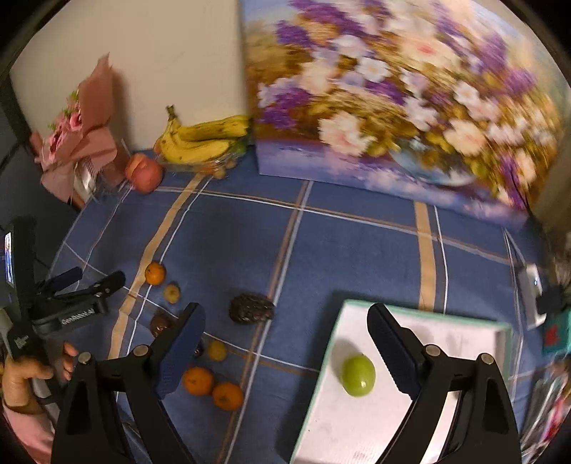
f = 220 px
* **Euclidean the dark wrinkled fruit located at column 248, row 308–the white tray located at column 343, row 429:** 19 centimetres.
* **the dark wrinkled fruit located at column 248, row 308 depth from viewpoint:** 25 centimetres.
